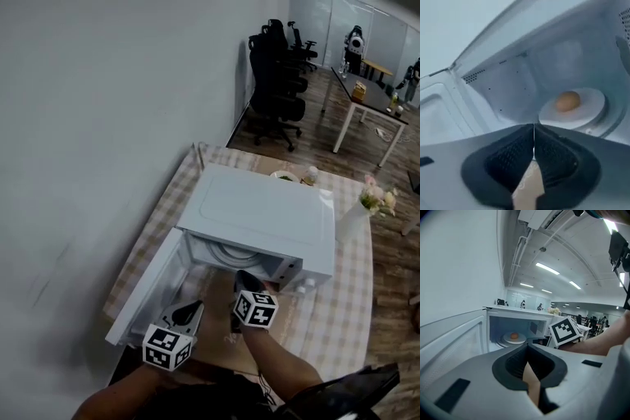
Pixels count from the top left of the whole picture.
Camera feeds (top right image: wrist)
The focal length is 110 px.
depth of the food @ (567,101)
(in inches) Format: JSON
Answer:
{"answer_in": 9.0}
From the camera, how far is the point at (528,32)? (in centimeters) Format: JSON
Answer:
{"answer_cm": 9.1}
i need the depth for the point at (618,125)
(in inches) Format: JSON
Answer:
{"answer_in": 6.2}
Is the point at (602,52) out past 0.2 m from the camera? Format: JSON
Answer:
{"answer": true}
